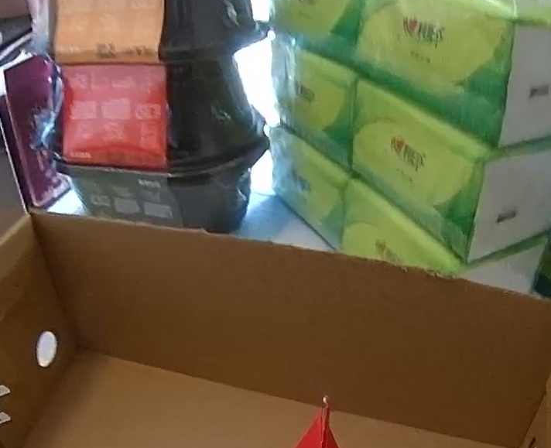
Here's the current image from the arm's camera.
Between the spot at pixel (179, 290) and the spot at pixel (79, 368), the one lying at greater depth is the spot at pixel (79, 368).
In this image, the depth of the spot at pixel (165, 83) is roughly 0.443 metres.
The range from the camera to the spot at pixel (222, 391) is 0.385 metres.
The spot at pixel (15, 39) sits 1.384 metres from the camera.
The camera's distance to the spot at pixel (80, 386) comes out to 0.396 metres.
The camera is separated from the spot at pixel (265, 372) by 0.368 metres.
